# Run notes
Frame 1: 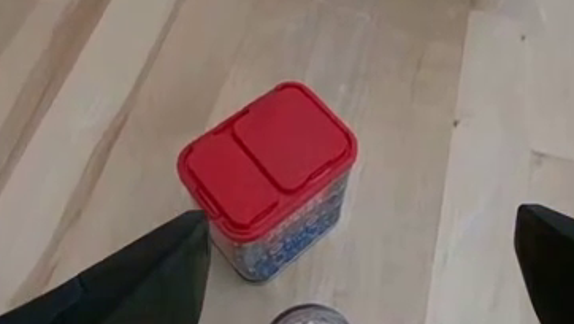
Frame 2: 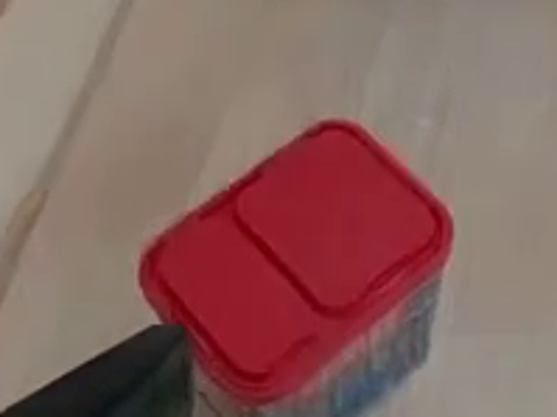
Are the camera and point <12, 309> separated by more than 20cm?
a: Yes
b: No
a
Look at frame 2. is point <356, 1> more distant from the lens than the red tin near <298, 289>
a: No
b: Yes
b
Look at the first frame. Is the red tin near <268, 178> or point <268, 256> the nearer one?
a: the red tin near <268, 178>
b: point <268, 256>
a
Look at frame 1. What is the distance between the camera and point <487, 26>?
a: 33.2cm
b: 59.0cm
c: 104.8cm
a
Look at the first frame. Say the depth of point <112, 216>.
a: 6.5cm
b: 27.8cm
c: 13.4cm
b
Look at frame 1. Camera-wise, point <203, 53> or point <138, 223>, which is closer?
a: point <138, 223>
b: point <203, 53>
a
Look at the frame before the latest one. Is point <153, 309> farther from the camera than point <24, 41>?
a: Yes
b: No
b
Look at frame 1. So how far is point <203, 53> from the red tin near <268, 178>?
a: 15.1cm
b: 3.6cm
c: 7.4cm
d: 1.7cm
a
